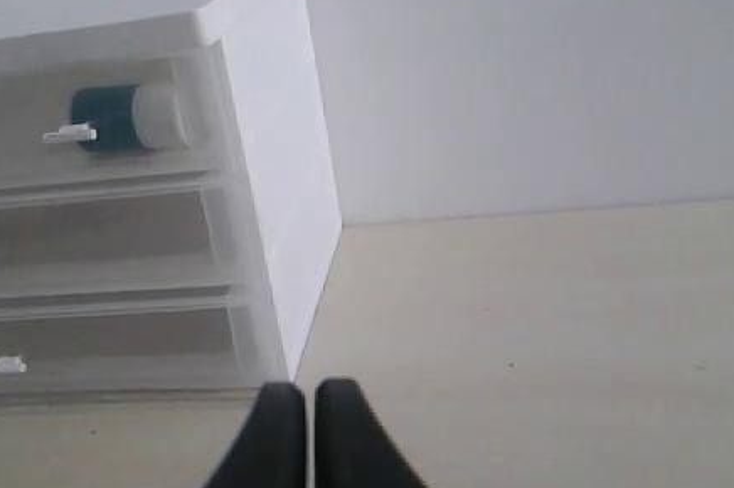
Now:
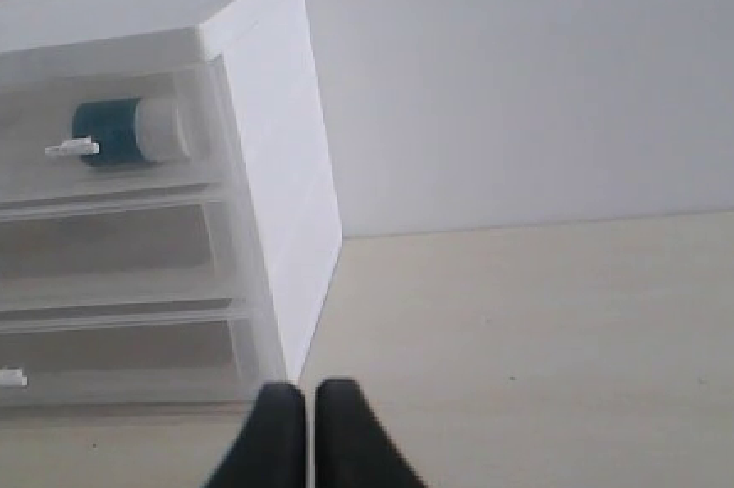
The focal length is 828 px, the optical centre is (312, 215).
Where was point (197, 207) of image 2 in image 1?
[195, 194]
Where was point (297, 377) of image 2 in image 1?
[296, 365]
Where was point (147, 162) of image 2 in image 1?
[145, 149]
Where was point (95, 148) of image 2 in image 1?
[92, 134]
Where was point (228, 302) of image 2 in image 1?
[227, 289]
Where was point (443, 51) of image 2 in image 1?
[443, 38]
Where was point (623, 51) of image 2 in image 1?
[624, 38]
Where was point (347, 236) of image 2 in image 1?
[346, 223]
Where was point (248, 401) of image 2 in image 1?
[247, 389]
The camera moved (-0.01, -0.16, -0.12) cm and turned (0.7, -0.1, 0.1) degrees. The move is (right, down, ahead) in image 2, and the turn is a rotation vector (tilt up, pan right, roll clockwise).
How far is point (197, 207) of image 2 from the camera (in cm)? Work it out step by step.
Match in image 1: (195, 194)
Lens distortion: small
With the camera's turn undone = (195, 194) rotated by (-0.7, 0.1, -0.1) degrees = (196, 204)
Parallax in y = 204 − 207 = -3 px, too small to triangulate
Estimated depth ≈ 47.4 cm
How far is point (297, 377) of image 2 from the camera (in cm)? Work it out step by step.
Match in image 1: (296, 365)
Lens distortion: small
With the camera's turn undone = (296, 365) rotated by (-0.7, 0.1, -0.1) degrees = (298, 375)
Parallax in y = 375 − 377 = -2 px, too small to triangulate
Estimated depth ≈ 52.6 cm
